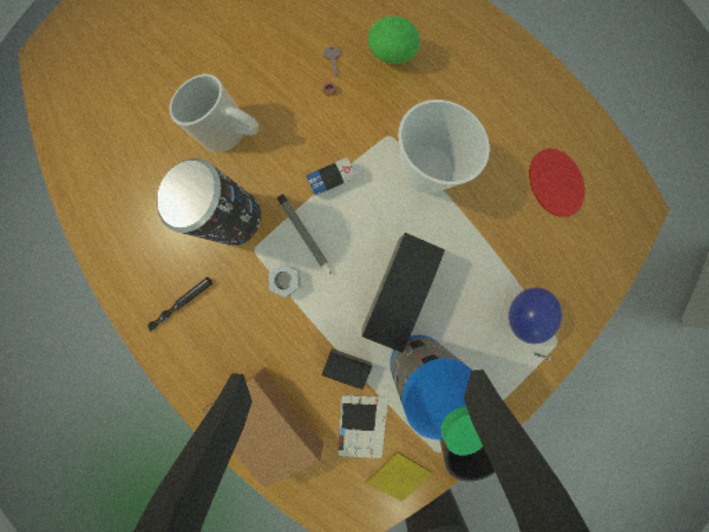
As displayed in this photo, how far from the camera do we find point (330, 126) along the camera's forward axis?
1.163 ft

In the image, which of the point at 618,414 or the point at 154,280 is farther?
the point at 618,414

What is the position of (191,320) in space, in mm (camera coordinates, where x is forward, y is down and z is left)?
(348, 68, 202)

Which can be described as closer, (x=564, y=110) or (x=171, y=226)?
(x=171, y=226)

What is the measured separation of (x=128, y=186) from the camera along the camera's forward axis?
1.169 feet

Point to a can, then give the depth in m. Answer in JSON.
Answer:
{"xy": [207, 204], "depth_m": 0.229}

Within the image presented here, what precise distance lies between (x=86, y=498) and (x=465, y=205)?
2.228 meters

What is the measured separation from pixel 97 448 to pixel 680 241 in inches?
118.99

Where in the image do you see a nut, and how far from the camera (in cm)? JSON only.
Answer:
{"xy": [276, 280], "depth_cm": 34.0}

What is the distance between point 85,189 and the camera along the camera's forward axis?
1.174 ft

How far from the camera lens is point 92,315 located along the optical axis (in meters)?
0.974

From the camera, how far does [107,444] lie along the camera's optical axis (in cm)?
95.4

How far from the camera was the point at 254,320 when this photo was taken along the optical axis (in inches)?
13.68

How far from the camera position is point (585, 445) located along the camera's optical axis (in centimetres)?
92.9

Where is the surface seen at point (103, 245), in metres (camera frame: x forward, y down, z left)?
(0.354, -0.029, 0.367)

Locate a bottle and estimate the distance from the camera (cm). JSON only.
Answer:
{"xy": [435, 392], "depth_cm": 20.2}

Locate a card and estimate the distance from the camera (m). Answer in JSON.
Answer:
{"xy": [362, 426], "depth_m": 0.341}

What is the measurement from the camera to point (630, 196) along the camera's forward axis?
34.7 centimetres

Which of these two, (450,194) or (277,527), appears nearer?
(450,194)

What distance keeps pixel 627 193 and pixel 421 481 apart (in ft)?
1.701

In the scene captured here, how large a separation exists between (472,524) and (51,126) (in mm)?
1821

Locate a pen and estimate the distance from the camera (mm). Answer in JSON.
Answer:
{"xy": [303, 233], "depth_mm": 340}

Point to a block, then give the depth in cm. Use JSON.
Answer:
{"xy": [402, 293], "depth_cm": 30.1}
